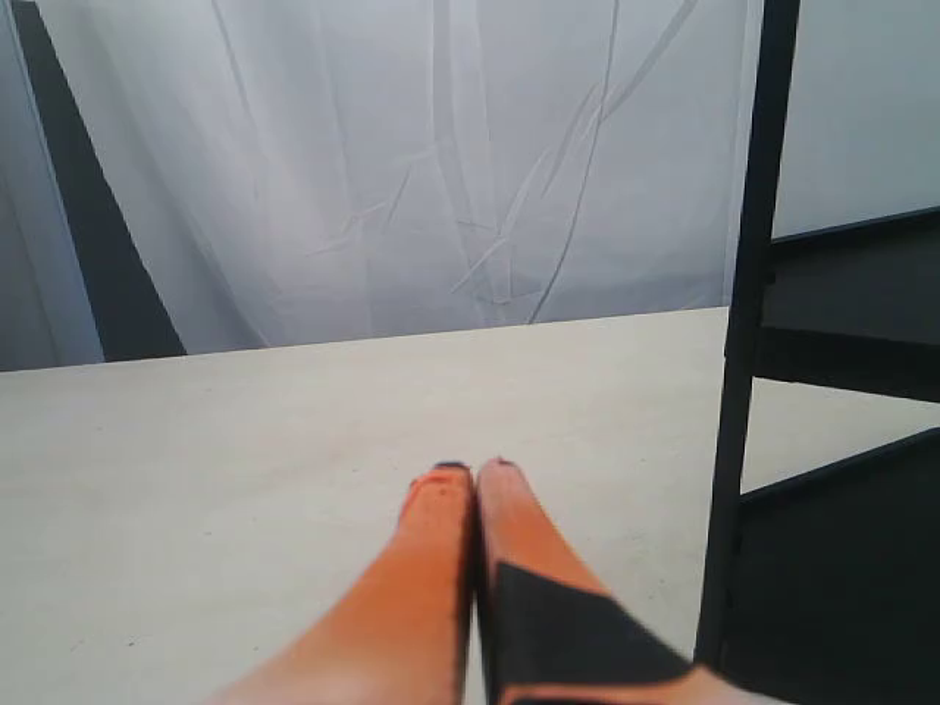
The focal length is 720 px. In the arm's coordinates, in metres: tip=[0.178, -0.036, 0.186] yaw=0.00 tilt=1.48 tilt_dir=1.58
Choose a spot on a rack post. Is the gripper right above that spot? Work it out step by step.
Rack post: at (746, 353)
Spot straight below the gripper: below the image
Offset right in the image ~ 0.098 m
Offset up in the image ~ 0.139 m
Image right, in the arm's axes = (cos(yaw), sin(yaw)) = (cos(0.00), sin(0.00)) = (1.000, 0.000)
Image up, in the arm's axes = (-sin(yaw), cos(yaw)) = (0.000, 1.000)
Move = offset right * image right + offset up * image up = 0.098 * (1.000, 0.000) + 0.139 * (0.000, 1.000) = (0.098, 0.139) m
Target = tip + move = (0.178, -0.036) + (0.098, 0.139) = (0.276, 0.103) m
Distance to move = sqrt(0.098**2 + 0.139**2) = 0.170 m
Lined up (within 0.02 m)? 0.170 >= 0.02, so no
